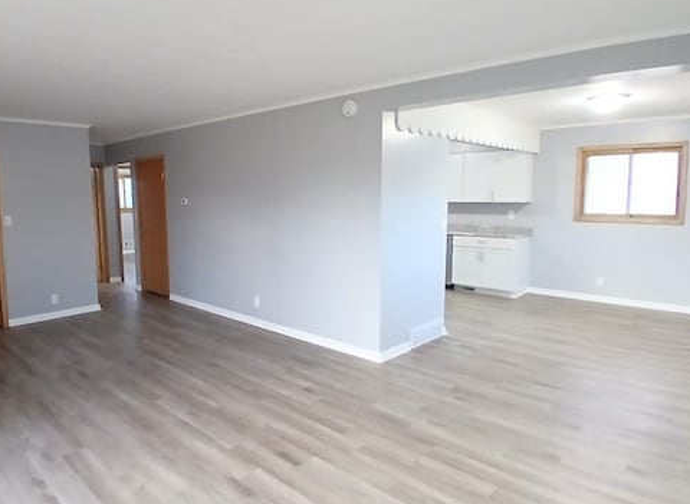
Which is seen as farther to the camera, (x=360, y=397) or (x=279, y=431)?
(x=360, y=397)

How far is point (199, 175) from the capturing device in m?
5.65

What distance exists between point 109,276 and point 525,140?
22.4ft

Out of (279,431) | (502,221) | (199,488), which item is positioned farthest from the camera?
(502,221)

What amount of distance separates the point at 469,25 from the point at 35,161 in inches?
198

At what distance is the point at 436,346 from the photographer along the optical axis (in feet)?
15.2

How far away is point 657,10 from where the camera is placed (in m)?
2.31

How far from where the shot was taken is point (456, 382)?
3.80 m

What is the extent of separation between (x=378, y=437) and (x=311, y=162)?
8.41ft

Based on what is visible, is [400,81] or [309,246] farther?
[309,246]

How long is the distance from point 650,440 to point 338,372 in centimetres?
212

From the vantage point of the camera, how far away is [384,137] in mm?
3921

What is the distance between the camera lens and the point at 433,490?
244 cm

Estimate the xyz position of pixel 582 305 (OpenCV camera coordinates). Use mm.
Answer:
(3134, 694, 6430)

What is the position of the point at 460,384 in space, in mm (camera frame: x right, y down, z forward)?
(902, 1040, 3775)

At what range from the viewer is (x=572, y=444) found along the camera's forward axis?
116 inches

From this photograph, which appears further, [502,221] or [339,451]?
[502,221]

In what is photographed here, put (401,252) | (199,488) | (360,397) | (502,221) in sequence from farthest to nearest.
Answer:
(502,221)
(401,252)
(360,397)
(199,488)

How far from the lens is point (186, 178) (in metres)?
5.85

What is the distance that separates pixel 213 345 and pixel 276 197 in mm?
1641

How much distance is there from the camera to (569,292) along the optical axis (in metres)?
6.84

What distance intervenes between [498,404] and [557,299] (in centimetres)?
383

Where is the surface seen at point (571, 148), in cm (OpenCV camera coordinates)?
(313, -145, 664)
